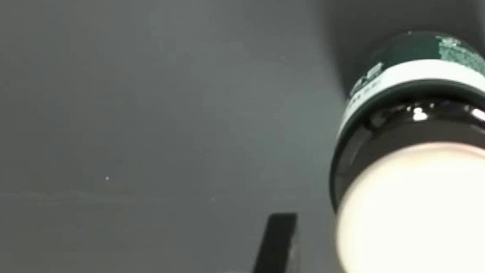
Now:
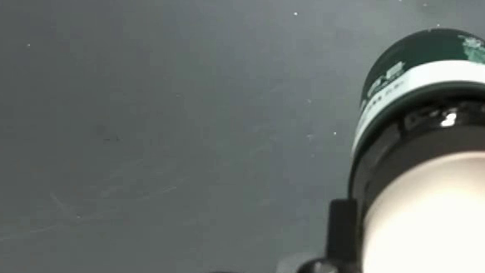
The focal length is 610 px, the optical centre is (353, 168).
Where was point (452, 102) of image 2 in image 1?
moved
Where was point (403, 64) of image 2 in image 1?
moved
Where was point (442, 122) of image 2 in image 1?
moved
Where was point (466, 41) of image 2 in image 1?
moved
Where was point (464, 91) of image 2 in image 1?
moved
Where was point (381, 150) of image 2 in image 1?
moved
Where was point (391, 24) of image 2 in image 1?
out of view
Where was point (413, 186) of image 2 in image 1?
moved
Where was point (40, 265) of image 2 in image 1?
out of view
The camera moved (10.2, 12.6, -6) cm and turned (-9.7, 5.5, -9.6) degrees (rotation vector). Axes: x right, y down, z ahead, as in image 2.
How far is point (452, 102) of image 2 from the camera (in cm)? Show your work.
In image 1: it moved, so can't triangulate
Estimated depth ≈ 17.4 cm
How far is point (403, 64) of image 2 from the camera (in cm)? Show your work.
In image 1: it moved, so can't triangulate
Estimated depth ≈ 20.6 cm
